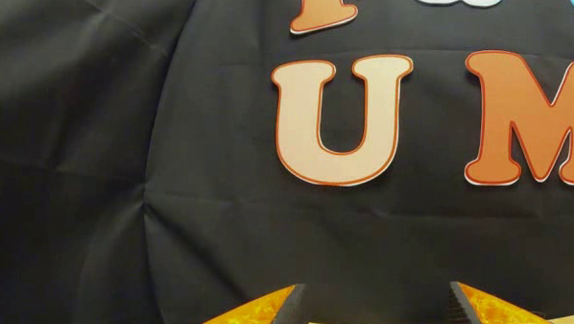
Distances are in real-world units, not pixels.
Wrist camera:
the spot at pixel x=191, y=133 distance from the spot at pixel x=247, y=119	0.153 m
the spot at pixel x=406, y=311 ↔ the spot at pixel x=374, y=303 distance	0.074 m
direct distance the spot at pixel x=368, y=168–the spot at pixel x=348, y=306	0.358 m
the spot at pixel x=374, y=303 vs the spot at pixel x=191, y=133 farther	the spot at pixel x=191, y=133
